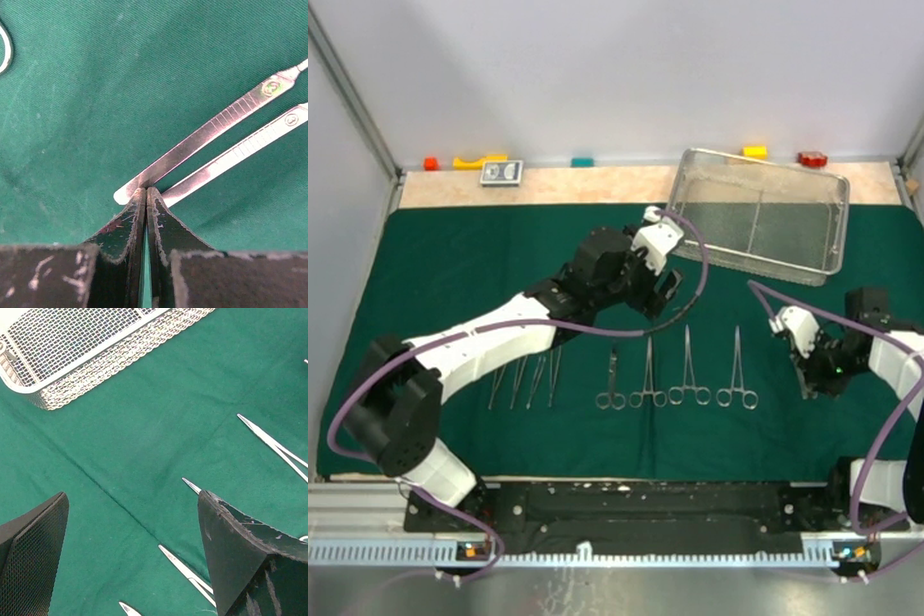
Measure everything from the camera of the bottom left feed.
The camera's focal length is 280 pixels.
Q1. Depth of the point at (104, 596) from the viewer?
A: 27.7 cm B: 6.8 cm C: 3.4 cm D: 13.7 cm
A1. A

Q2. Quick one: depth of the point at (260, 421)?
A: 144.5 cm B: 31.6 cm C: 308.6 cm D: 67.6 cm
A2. B

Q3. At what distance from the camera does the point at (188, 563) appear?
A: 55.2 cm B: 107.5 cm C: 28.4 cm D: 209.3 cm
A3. C

